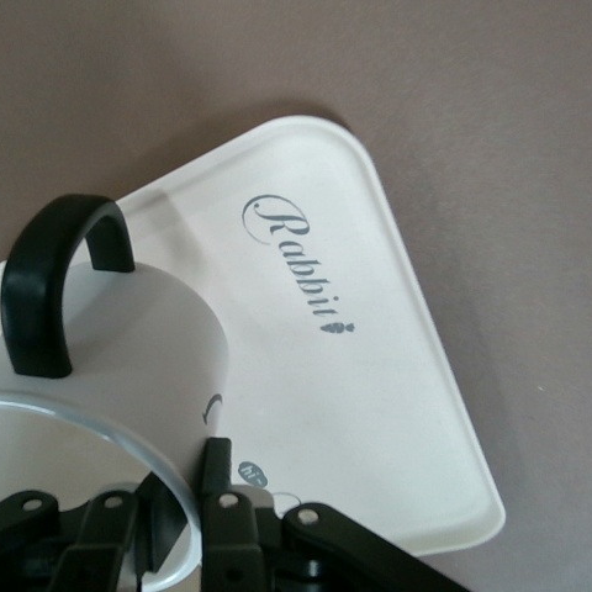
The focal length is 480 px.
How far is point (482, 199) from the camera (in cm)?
21.0
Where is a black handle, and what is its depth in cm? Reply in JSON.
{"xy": [49, 289], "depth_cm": 11.5}
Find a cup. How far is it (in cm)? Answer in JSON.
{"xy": [126, 357], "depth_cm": 13.9}
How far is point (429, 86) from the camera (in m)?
0.189
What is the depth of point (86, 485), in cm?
18.9
